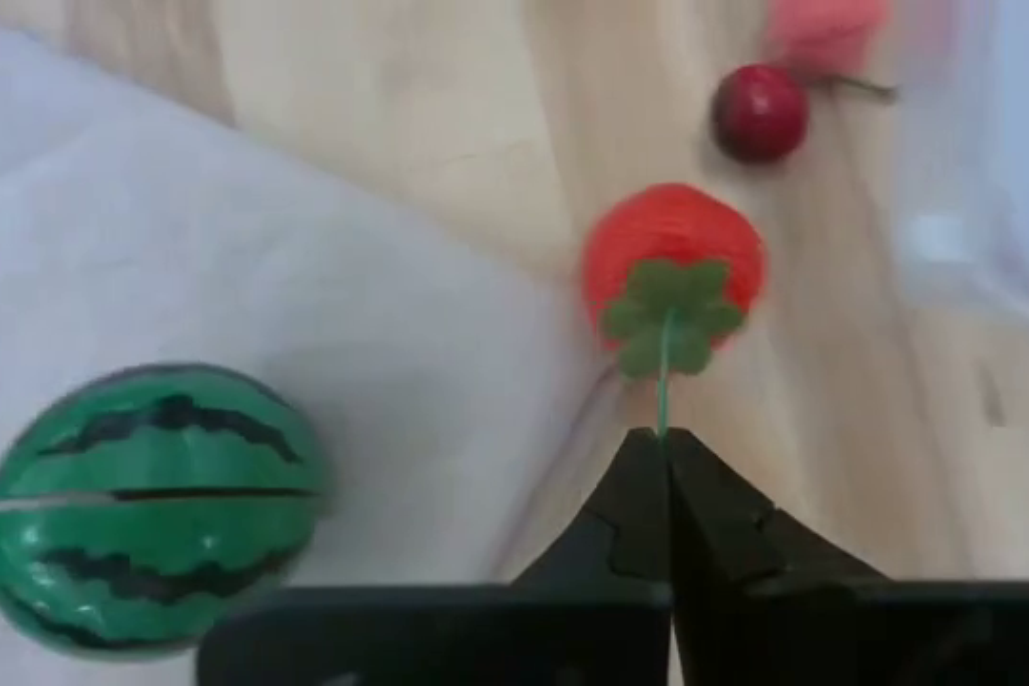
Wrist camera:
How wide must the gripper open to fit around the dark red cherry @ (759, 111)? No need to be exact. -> 2 centimeters.
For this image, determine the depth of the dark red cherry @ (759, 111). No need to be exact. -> 15 centimeters.
